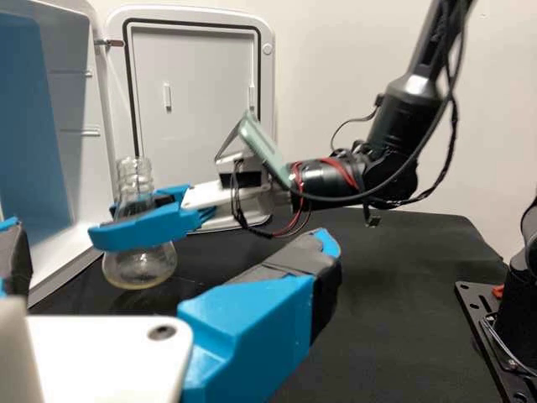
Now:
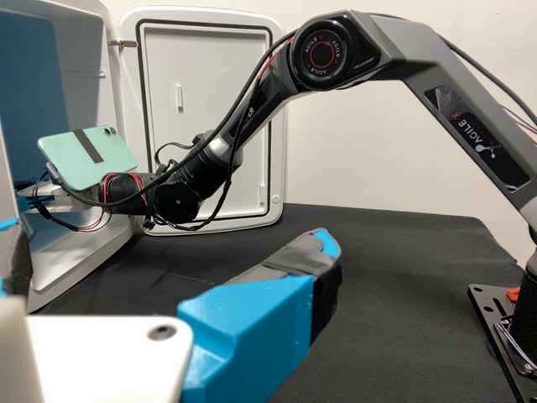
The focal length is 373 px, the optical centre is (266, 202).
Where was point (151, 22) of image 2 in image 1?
[138, 21]
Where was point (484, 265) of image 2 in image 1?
[471, 263]
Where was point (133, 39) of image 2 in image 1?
[120, 39]
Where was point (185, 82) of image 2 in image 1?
[173, 82]
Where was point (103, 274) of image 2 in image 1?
[91, 275]
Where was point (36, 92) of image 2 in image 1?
[21, 92]
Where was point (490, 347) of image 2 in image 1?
[475, 343]
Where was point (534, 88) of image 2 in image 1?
[519, 88]
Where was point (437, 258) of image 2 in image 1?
[425, 256]
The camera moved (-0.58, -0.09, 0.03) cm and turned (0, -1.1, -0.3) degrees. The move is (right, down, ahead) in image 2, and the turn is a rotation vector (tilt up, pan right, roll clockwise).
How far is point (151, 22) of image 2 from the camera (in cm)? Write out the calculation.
Match in image 1: (138, 21)
Lens distortion: small
Corrected for the turn = (138, 21) rotated by (0, 1.1, 0.3) degrees = (147, 22)
Parallax in x = 147 - 151 = -4 px, too small to triangulate
Estimated depth ≈ 54.4 cm
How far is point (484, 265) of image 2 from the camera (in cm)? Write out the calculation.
Match in image 1: (471, 263)
Lens distortion: small
Corrected for the turn = (471, 263) rotated by (0, 1.1, 0.3) degrees = (480, 265)
Parallax in x = 480 - 484 = -4 px, too small to triangulate
Estimated depth ≈ 56.5 cm
